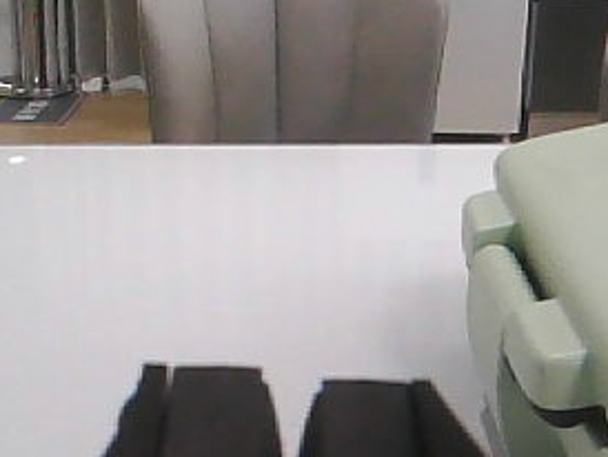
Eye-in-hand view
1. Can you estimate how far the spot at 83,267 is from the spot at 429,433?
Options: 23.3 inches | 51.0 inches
23.3 inches
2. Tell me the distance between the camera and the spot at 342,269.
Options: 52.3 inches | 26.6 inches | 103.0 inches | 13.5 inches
26.6 inches
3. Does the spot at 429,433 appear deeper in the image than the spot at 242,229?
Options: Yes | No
No
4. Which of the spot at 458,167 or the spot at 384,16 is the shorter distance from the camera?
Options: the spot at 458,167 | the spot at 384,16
the spot at 458,167
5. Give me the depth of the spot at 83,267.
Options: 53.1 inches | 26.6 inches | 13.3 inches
26.6 inches
